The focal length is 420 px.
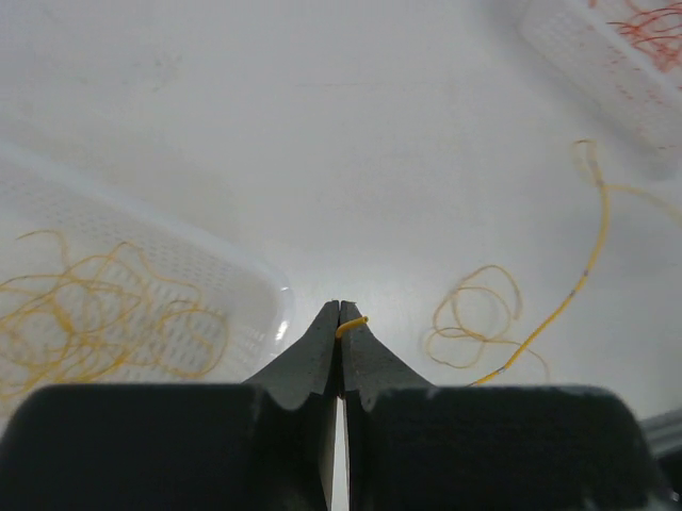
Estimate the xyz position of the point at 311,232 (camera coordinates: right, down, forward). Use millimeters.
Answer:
(-19, -34, 435)

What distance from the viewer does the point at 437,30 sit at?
50.3 centimetres

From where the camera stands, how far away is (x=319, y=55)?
462 millimetres

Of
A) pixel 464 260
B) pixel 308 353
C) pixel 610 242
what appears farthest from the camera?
pixel 610 242

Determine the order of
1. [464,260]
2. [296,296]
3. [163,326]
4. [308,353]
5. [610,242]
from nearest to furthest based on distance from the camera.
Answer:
[308,353], [163,326], [296,296], [464,260], [610,242]

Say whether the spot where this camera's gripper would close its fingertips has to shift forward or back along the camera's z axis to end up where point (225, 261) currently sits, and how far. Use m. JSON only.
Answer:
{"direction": "forward", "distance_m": 0.168}

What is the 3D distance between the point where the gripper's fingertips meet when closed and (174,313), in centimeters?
28.1

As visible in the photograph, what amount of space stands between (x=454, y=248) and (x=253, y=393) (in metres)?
0.461

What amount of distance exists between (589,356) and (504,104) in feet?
1.075

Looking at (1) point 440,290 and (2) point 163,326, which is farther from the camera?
(1) point 440,290

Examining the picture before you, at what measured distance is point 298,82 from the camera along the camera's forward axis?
453 mm

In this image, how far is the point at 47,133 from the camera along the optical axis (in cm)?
38.7

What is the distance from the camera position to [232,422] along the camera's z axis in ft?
0.099

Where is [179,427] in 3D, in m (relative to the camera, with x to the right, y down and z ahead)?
(-0.011, 0.012, 0.030)

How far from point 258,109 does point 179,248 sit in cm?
19.1

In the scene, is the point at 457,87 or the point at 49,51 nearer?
the point at 49,51

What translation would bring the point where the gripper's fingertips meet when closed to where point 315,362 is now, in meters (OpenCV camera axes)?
(-0.001, 0.004, -0.060)

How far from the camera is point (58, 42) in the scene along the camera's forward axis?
0.402 metres

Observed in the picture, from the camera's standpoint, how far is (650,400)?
509 mm

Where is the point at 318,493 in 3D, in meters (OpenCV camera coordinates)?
(-0.002, 0.037, 0.067)

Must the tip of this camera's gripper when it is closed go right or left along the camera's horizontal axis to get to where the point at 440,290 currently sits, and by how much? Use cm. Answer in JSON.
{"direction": "right", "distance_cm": 12.5}

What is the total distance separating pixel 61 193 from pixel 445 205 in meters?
0.372

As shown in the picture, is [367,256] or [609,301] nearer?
[367,256]

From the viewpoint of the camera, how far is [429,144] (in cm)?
47.9

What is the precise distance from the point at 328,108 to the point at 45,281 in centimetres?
32.5

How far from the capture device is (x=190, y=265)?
0.356 meters

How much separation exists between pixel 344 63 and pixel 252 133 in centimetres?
14.0
